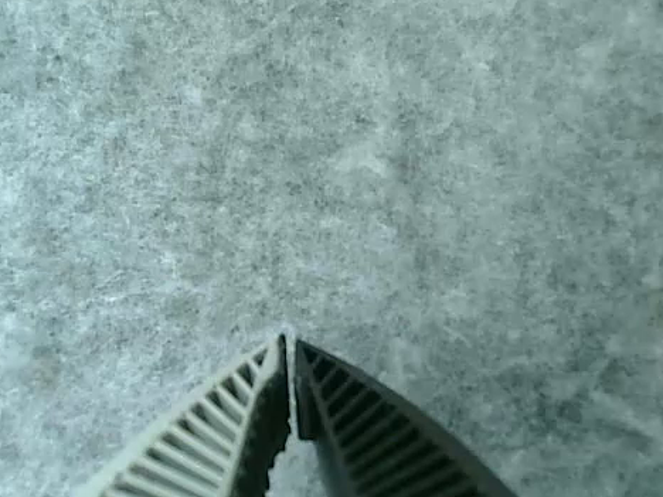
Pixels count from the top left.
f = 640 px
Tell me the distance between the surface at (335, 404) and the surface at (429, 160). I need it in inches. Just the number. 2.8
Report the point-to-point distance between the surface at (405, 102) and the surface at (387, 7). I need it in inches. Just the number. 1.1
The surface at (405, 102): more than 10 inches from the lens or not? no
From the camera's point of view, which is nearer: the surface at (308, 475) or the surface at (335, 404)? surface at (335, 404)
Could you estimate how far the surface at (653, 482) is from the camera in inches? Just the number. 5.2
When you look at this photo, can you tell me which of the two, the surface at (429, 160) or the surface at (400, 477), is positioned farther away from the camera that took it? surface at (429, 160)
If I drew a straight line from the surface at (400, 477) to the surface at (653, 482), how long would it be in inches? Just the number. 3.0
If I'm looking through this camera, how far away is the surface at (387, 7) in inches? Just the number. 6.6
